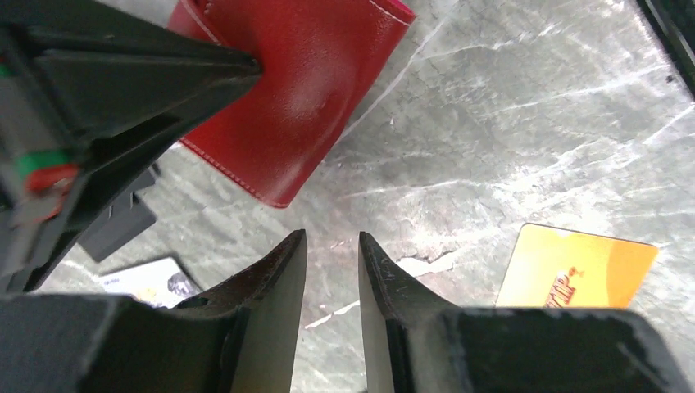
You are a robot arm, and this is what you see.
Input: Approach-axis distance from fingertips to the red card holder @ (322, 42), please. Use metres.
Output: 0.051 metres.
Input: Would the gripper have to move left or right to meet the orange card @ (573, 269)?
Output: Right.
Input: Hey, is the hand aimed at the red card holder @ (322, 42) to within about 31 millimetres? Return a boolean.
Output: False
